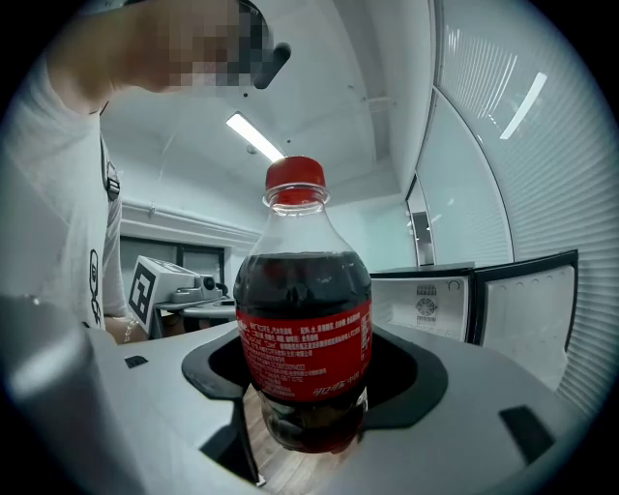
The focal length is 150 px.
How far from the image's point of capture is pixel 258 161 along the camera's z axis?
2425 millimetres

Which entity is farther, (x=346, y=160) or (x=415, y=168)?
(x=346, y=160)

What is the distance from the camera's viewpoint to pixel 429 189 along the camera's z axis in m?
1.203

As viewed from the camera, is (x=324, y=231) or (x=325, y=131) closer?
(x=324, y=231)

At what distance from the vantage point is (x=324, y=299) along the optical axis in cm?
6.1

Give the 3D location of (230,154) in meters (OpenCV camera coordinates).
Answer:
(-1.394, -1.616, 2.113)

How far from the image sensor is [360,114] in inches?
65.00

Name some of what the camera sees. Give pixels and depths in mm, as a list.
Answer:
- cola bottle (301, 330): 57 mm

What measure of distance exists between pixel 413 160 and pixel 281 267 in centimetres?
207.4

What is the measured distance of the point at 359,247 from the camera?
2542 mm

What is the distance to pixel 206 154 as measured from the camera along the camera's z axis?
6.418ft

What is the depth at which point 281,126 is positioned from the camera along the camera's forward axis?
1.840 meters

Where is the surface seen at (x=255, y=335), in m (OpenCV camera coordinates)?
(-0.026, 0.042, 0.060)

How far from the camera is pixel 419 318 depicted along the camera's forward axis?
21.28 inches

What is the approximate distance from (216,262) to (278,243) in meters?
3.088

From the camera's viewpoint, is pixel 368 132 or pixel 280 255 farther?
pixel 368 132

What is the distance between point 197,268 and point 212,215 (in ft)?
3.215

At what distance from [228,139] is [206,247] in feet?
6.297
